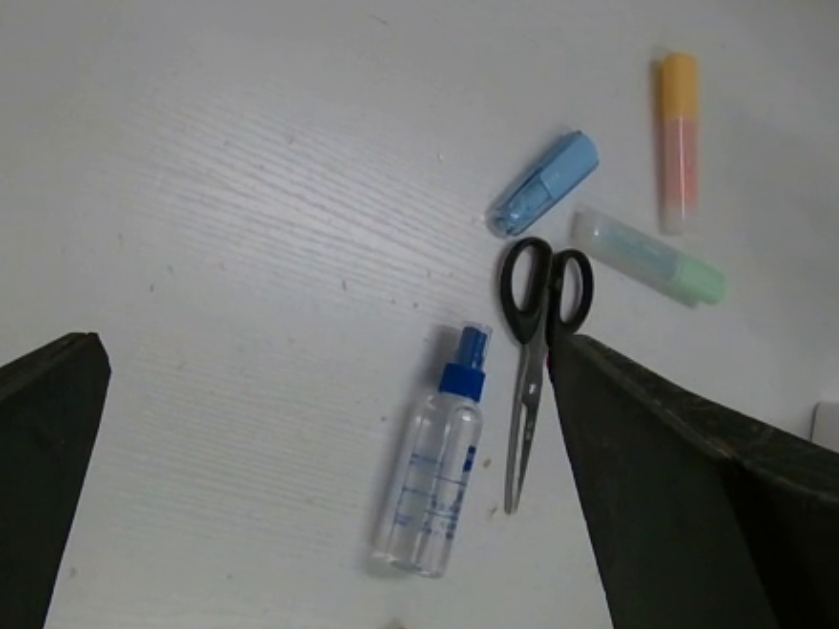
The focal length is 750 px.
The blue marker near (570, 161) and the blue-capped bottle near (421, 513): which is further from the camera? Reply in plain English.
Between the blue marker near (570, 161) and the blue-capped bottle near (421, 513), the one lying at greater depth is the blue marker.

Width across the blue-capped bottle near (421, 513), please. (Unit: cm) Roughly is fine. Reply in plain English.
From the image, the width of the blue-capped bottle near (421, 513) is estimated at 4 centimetres.

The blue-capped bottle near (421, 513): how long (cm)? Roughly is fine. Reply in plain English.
The maximum extent of the blue-capped bottle near (421, 513) is roughly 13 centimetres.

